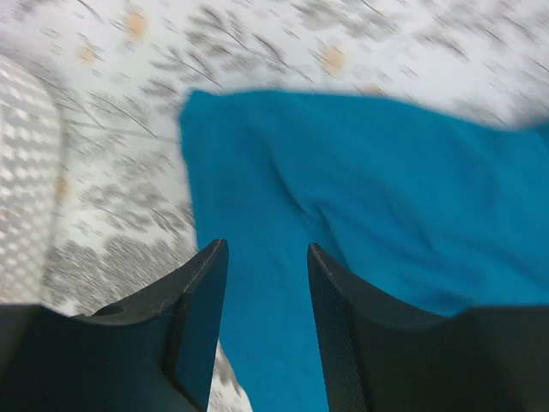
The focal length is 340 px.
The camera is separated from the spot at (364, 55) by 223 millimetres.
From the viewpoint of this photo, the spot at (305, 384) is 264 millimetres away.
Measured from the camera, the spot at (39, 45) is 238 millimetres away.
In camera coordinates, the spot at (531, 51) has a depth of 215 millimetres.
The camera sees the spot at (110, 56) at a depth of 235 millimetres.
